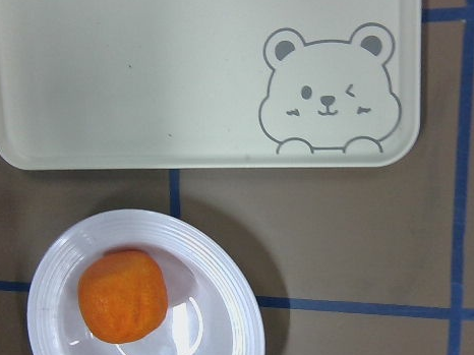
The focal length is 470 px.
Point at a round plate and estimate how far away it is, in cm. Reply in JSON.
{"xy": [206, 348], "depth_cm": 43.2}
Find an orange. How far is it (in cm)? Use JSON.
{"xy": [121, 289], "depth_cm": 37.7}
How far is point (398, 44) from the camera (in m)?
0.368
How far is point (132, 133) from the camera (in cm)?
41.9
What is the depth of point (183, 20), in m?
0.395
